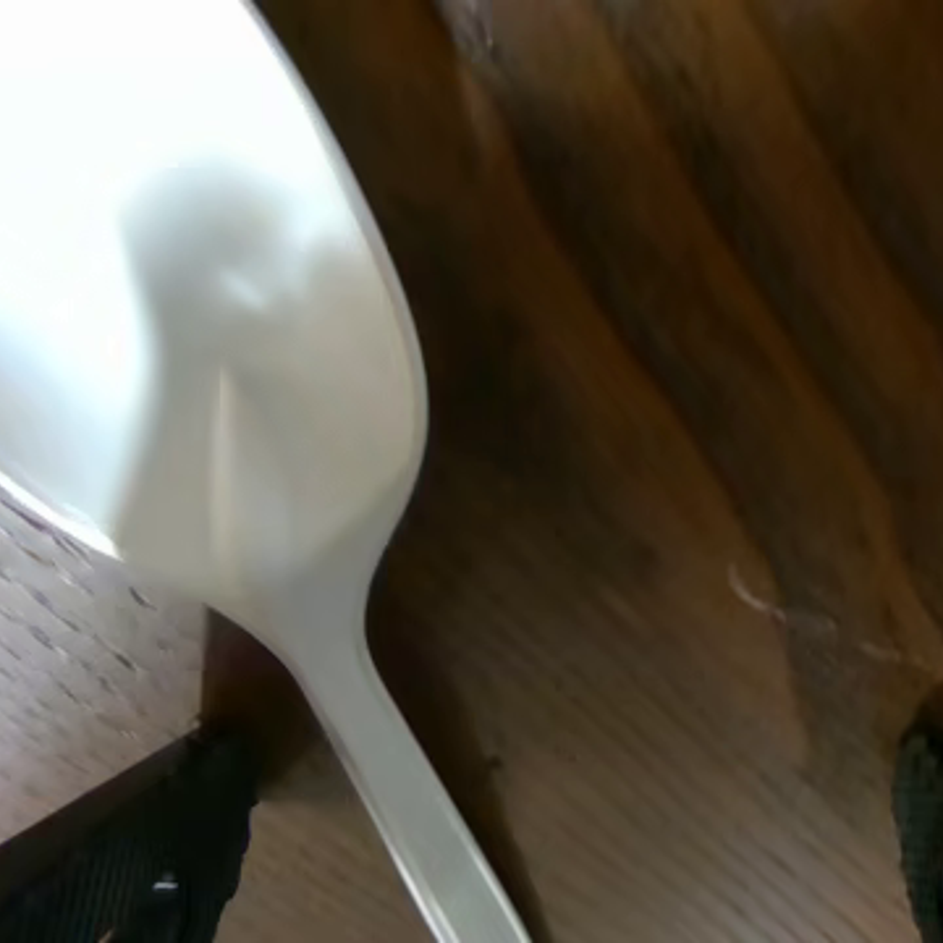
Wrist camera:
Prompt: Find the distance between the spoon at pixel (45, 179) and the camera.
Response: 5.9 cm

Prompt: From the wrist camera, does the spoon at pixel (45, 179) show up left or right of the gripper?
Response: Left

